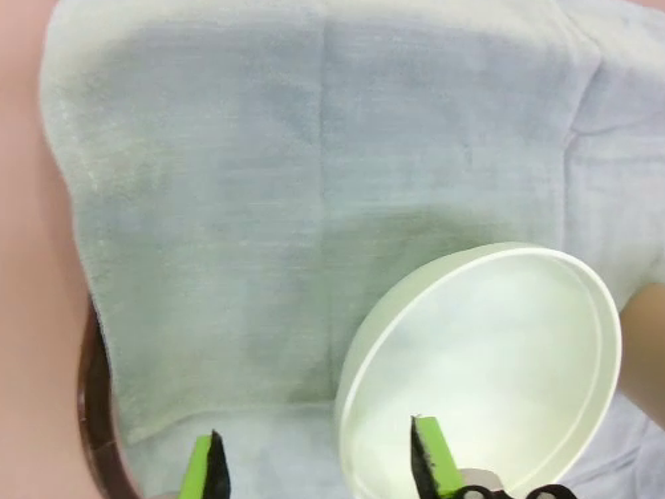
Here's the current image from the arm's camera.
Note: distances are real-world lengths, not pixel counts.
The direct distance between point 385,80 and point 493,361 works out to 5 inches.
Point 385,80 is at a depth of 6 inches.
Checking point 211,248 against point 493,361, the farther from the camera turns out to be point 493,361.
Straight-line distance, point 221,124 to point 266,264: 2 inches.
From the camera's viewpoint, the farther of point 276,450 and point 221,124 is point 276,450.
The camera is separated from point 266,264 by 7 inches.
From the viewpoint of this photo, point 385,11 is 6 inches away.
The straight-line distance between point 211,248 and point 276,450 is 4 inches.
